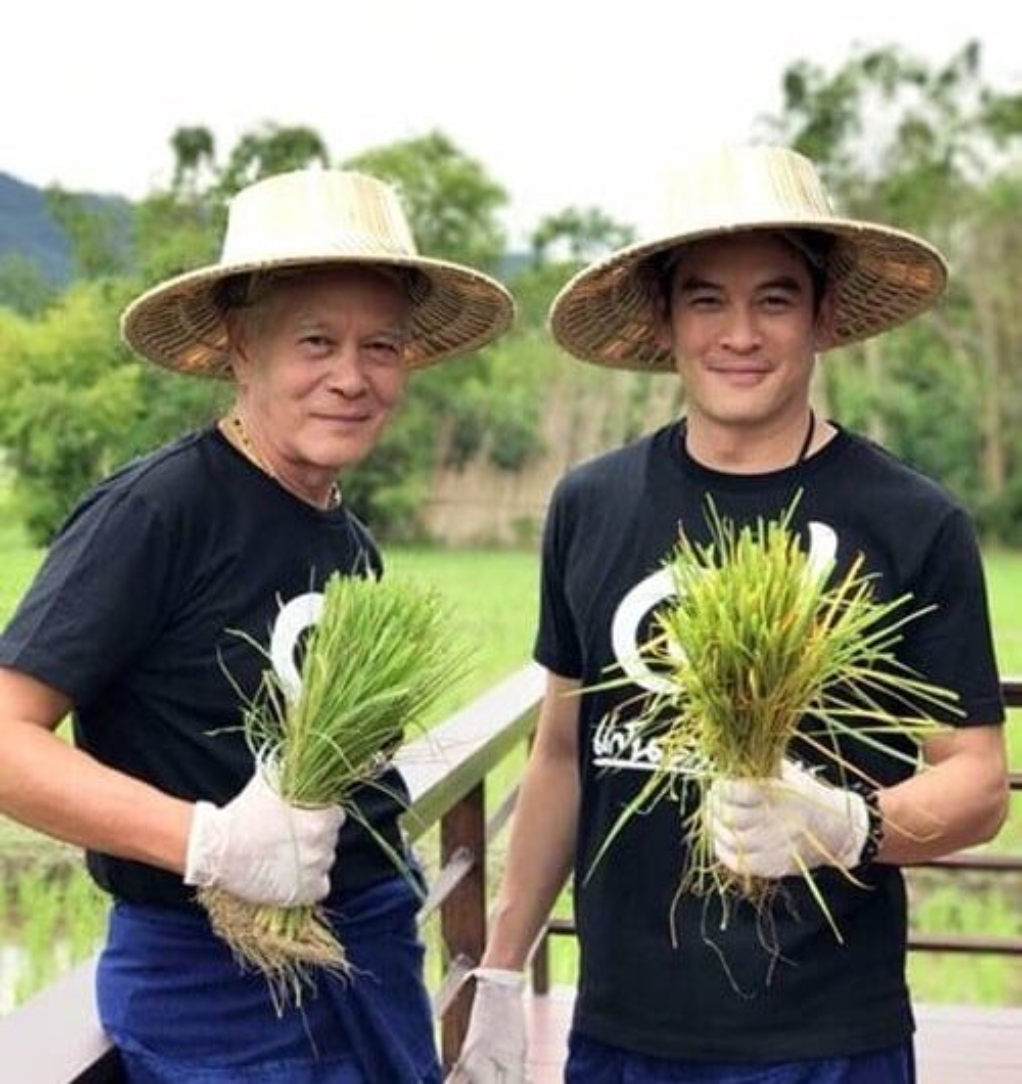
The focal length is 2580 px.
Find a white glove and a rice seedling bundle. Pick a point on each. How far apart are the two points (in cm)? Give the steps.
White glove: at (785, 825), depth ≈ 244.1 cm
Rice seedling bundle: at (338, 747), depth ≈ 245.5 cm
Difference across the image ≈ 43.1 cm
Depth difference = 245.5 − 244.1 = 1.4 cm
Distance = √(difference across the image² + depth difference²) = √(43.1² + 1.4²) = 43.1 cm
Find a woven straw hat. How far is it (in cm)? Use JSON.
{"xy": [742, 205], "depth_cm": 275.6}
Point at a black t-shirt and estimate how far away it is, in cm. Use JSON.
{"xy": [634, 878], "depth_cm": 276.1}
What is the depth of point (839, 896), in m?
2.694
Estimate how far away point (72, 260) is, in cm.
378.0
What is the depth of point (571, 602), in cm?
285.5
